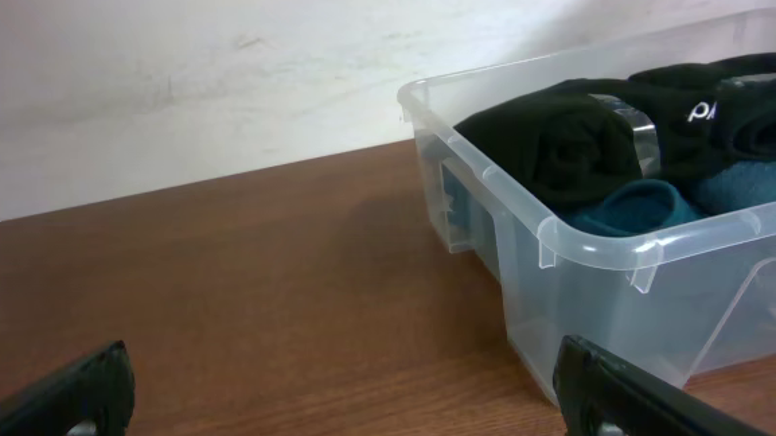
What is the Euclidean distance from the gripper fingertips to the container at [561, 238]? Around 13.1 centimetres.
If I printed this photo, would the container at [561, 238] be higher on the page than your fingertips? Yes.
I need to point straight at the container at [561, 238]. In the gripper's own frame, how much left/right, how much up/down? Right 9.2 centimetres, then down 2.2 centimetres.
